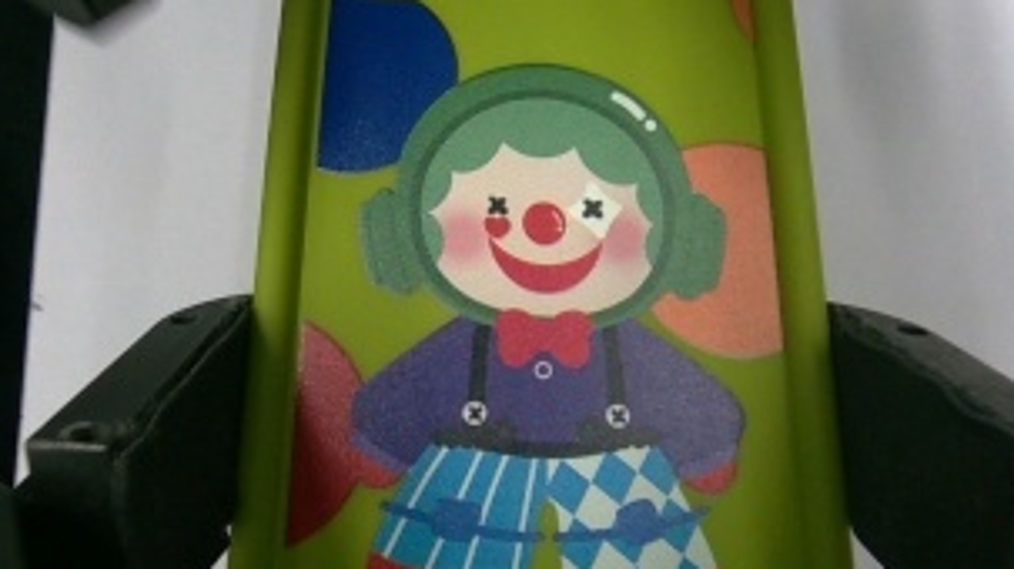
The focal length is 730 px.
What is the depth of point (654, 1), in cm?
9.5
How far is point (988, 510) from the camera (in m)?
0.06
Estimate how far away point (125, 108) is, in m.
0.18
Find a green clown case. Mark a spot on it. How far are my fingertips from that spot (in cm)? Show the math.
Where the fingertips would meet: pixel (518, 340), depth ≈ 11.2 cm
Green clown case: pixel (543, 473), depth ≈ 8.0 cm
Ahead = object depth - fingertip depth = 8.0 - 11.2 = -3.2 cm
Right of the fingertips ≈ 0.0 cm
Down from the fingertips ≈ 1.2 cm
Straight-line distance = sqrt(ahead^2 + right^2 + down^2) = sqrt((-3.2)^2 + 0.0^2 + 1.2^2) = 3.4 cm
